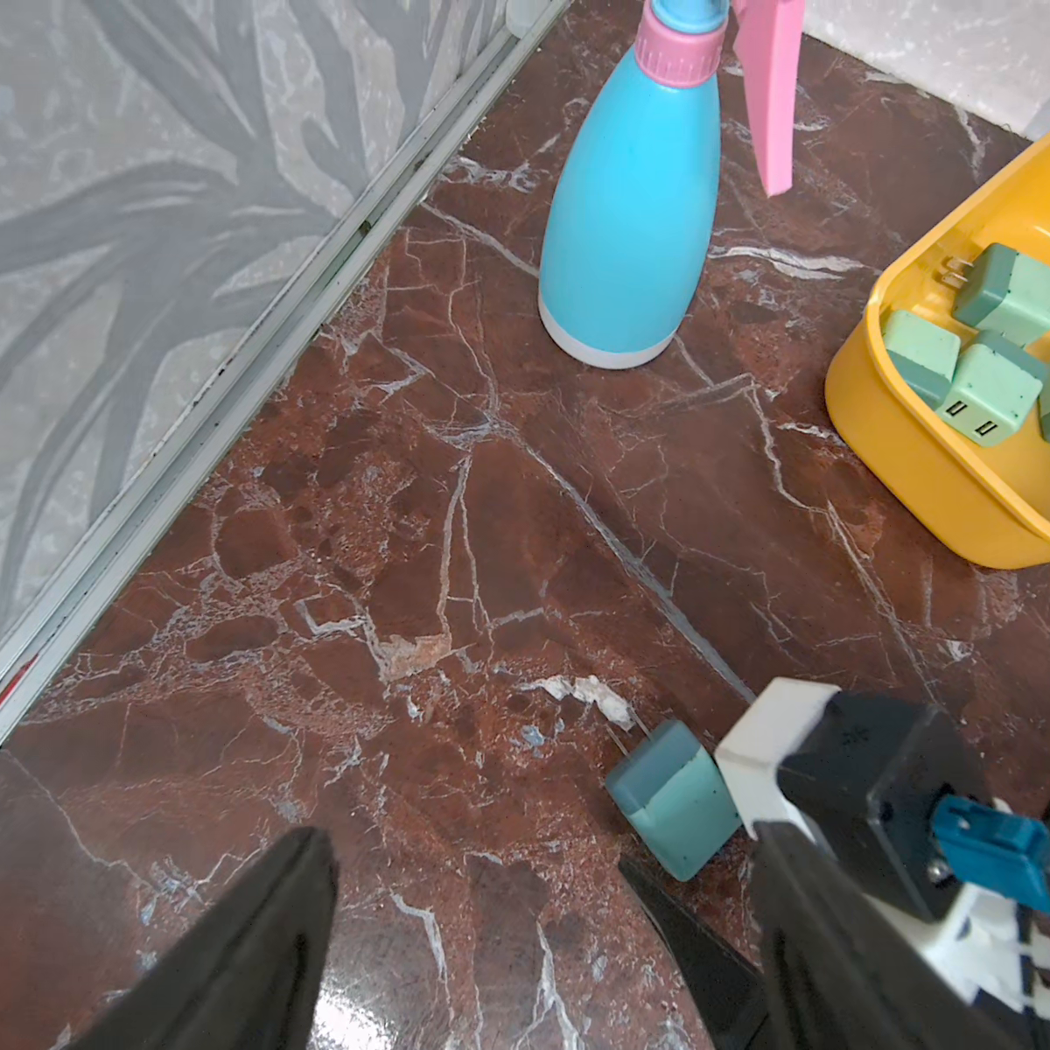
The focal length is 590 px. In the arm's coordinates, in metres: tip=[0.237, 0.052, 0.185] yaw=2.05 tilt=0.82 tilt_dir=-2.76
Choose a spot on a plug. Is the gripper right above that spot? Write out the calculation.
Plug: pixel (674, 799)
Spot straight below the gripper: (499, 788)
Error right in the picture: about 0.071 m
Error up in the picture: about -0.003 m
Picture right, in the arm's axes = (cos(yaw), sin(yaw)) = (cos(2.05), sin(2.05)) = (-0.461, 0.887)
Picture up, in the arm's axes = (-sin(yaw), cos(yaw)) = (-0.887, -0.461)
Move = error right * picture right + error up * picture up = 0.071 * (-0.461, 0.887) + (-0.003) * (-0.887, -0.461) = (-0.030, 0.064) m
New position = tip + move = (0.237, 0.052) + (-0.030, 0.064) = (0.207, 0.116) m
Length of the move = sqrt((-0.030)^2 + 0.064^2) = 0.071 m
Lined up (within 0.02 m)? 0.071 >= 0.02, so no
